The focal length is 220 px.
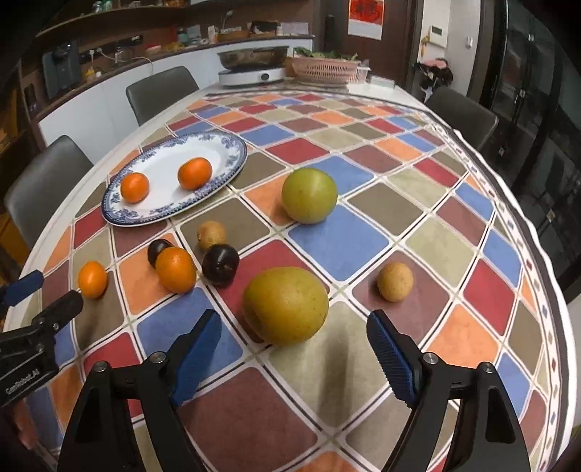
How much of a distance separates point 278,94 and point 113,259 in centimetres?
57.3

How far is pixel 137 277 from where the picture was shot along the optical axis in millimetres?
167

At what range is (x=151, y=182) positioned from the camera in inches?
9.99

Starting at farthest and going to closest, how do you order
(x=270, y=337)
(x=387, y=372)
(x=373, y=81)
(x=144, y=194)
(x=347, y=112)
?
(x=373, y=81), (x=347, y=112), (x=144, y=194), (x=270, y=337), (x=387, y=372)

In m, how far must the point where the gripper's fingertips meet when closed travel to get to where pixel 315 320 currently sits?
0.017

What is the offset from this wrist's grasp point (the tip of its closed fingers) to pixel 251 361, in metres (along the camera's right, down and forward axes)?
(-0.029, 0.036, 0.002)

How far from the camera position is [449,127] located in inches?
17.57

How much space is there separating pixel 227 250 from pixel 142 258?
0.101 meters

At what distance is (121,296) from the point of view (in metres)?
0.155

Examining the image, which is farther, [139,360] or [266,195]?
[266,195]

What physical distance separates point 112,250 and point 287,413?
0.230 m

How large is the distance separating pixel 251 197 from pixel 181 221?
3.10 inches

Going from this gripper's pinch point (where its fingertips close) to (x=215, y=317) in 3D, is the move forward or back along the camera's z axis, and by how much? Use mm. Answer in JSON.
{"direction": "back", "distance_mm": 22}

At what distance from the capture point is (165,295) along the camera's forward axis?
159 mm

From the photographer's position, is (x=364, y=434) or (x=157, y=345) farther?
(x=157, y=345)

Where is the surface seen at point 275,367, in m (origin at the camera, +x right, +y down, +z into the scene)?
(-0.012, 0.075, 0.129)

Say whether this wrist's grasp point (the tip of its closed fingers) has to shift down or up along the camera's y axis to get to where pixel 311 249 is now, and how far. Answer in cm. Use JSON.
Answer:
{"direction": "up", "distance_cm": 3.7}

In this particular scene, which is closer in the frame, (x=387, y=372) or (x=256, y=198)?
(x=387, y=372)

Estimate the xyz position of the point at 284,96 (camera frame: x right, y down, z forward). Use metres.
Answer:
(-0.024, -0.410, 0.495)

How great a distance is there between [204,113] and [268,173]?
347 millimetres

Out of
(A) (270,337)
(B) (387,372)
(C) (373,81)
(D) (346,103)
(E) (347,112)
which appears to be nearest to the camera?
(B) (387,372)

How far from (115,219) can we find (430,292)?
329 millimetres

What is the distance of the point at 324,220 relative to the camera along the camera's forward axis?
0.679 ft

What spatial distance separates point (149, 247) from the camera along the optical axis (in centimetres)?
16.1

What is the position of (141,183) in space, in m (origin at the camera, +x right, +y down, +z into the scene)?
(-0.184, -0.080, 0.215)

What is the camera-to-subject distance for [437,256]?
0.183m

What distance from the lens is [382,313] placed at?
0.106 meters
